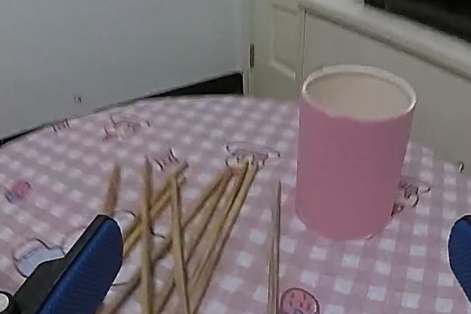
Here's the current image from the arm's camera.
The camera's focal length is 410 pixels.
The pink cup measures 7 cm across.
The actual length of the pink cup is close to 13 cm.
